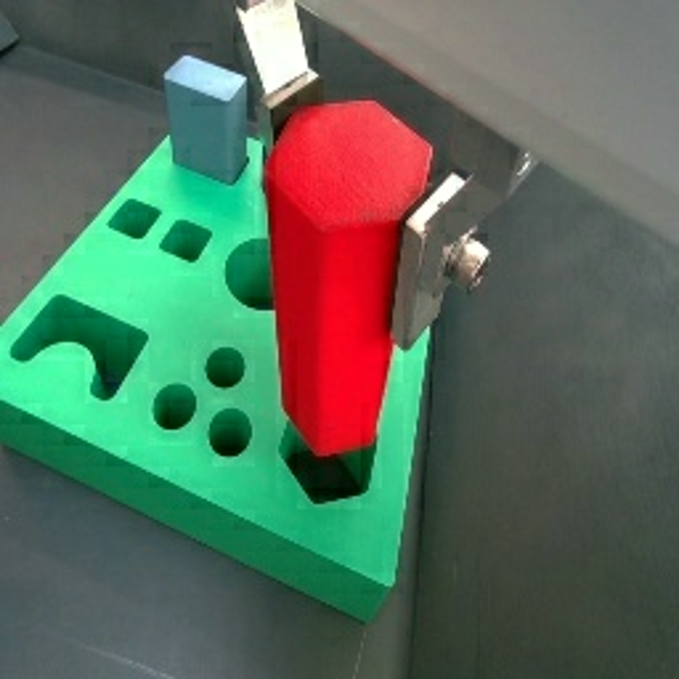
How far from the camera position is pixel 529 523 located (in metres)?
0.205

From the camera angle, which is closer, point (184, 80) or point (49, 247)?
point (184, 80)

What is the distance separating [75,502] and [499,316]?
0.282 metres

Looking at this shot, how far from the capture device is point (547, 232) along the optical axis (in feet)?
0.985

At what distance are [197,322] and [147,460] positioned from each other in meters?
0.070

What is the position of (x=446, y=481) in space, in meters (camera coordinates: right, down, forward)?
(0.070, 0.065, 0.253)

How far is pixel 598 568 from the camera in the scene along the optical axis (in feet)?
0.578

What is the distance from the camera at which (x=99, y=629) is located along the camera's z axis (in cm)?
20.5

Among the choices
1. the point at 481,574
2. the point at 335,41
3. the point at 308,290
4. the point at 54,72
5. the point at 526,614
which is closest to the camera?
the point at 308,290

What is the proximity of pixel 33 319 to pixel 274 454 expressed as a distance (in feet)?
0.490

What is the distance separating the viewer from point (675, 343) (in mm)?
201

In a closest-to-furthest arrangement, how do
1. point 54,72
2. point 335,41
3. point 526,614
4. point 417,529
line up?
1. point 526,614
2. point 417,529
3. point 335,41
4. point 54,72

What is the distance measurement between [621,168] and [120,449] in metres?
0.210

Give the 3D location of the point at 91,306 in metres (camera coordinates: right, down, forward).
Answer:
(-0.140, -0.015, 0.240)

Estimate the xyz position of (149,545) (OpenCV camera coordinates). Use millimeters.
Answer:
(-101, 85, 228)

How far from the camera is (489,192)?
9.6 cm

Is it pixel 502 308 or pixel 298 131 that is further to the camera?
pixel 502 308

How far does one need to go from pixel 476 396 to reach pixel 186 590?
0.193m

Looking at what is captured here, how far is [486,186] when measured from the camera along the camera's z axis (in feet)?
0.316

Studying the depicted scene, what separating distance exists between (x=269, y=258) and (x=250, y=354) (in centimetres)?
7.8

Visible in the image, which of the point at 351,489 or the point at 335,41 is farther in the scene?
the point at 335,41

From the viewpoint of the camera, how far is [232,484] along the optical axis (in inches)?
7.86

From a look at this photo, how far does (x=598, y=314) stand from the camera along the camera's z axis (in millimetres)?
238
